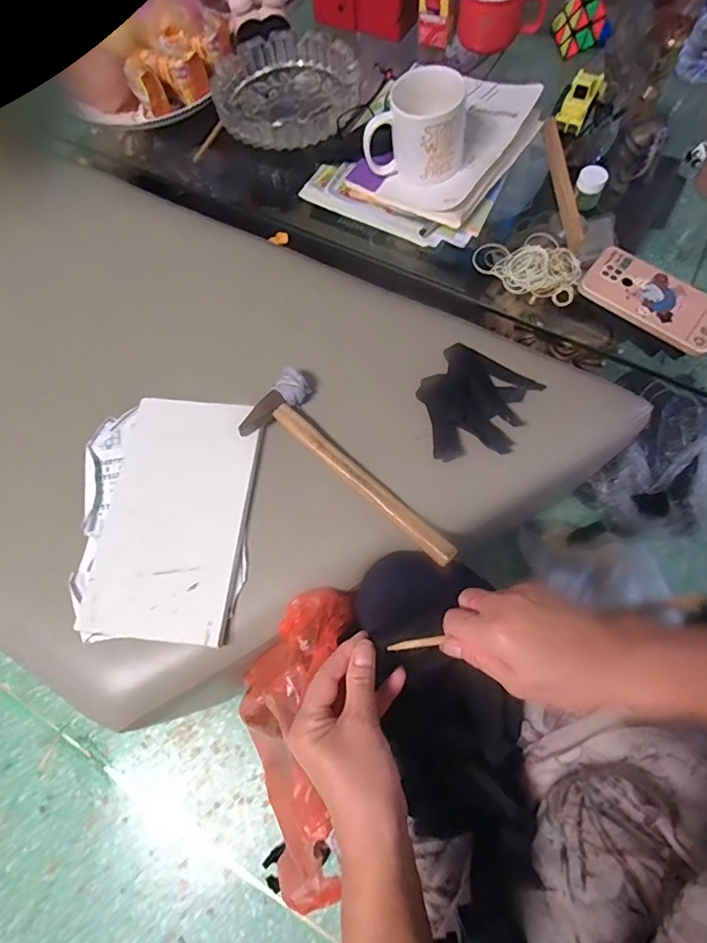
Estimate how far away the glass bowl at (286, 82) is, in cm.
75.3
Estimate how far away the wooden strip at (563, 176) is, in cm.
68.6
